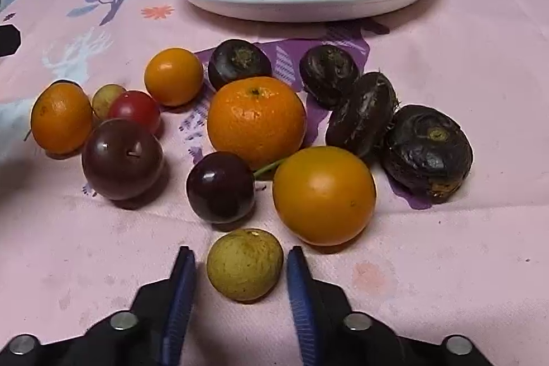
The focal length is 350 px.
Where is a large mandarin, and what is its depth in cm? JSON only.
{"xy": [257, 122], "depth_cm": 14.0}
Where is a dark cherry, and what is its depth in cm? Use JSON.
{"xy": [220, 188], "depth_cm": 12.9}
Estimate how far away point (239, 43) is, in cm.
19.3
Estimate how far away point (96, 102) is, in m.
0.192
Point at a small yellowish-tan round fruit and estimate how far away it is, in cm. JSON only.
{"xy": [244, 265], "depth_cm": 11.1}
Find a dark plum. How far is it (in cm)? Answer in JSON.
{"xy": [123, 160], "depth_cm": 14.3}
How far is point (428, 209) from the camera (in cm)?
13.1
